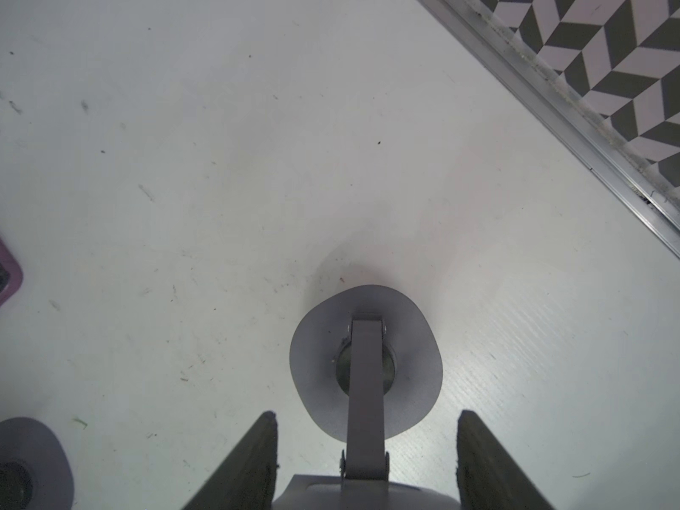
Question: Quick one: depth of the point at x=89, y=250?
Answer: 8.6 inches

Question: distance from camera to the stand @ x=322, y=353?
Answer: 6.2 inches

Question: Camera distance of the point at x=507, y=301?
Answer: 7.2 inches

Question: depth from camera for the point at x=226, y=140
Answer: 8.5 inches

Question: Report the depth value at the point at x=396, y=33.
Answer: 8.4 inches

Question: what is distance of the point at x=504, y=307 to the camera
Answer: 7.2 inches

